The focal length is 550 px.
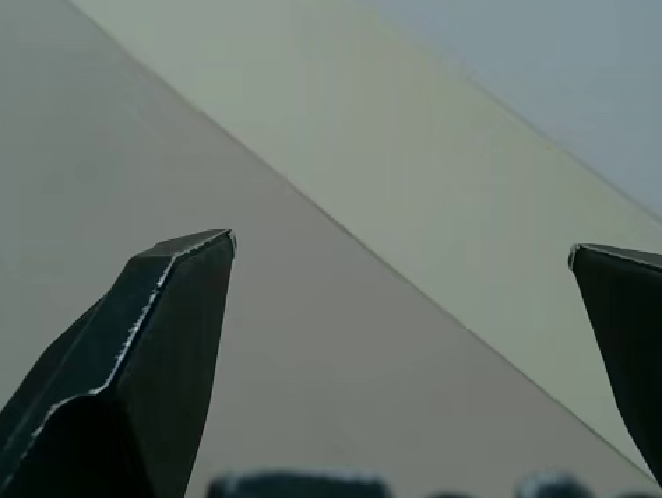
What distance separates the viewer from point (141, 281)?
72 millimetres

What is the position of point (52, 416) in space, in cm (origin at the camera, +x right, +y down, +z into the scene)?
(-2.8, 1.7, 5.8)

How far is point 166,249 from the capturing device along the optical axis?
0.279ft

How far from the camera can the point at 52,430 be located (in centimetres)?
5.8

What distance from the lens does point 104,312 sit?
2.67 inches

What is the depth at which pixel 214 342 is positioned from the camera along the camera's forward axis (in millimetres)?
93

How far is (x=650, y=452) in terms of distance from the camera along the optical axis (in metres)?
0.077

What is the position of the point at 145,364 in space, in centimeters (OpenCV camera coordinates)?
(-2.1, 1.3, 6.5)

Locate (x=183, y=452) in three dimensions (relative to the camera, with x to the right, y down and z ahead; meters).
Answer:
(-0.019, 0.027, 0.076)

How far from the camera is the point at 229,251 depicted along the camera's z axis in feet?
0.343

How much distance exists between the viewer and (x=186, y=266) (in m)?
0.078

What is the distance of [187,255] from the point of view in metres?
0.080
